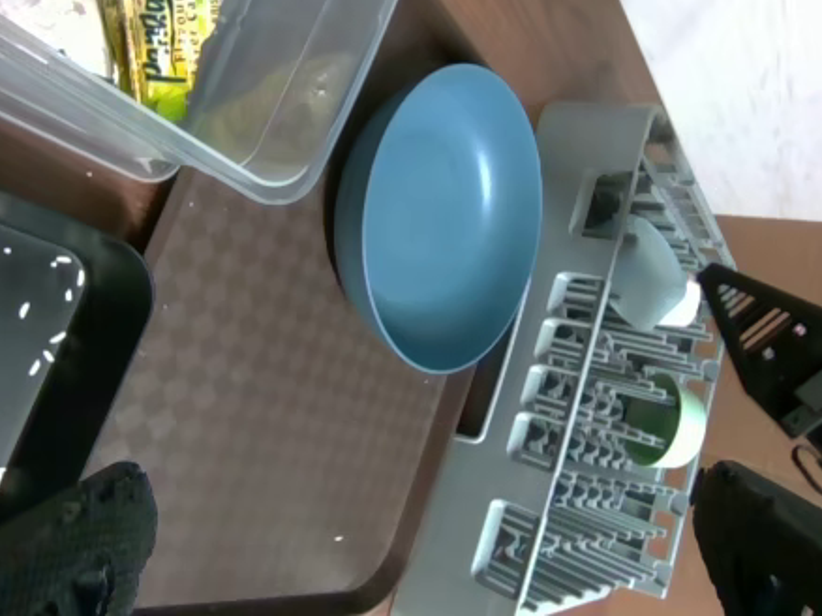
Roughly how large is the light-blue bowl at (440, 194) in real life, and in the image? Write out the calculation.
Actual span ~ 19.6 cm
Edges: (438, 72), (438, 372)
Span in the image = 372 - 72 = 300 px
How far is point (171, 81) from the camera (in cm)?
26.1
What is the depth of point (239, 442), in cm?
34.4
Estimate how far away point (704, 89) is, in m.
0.764
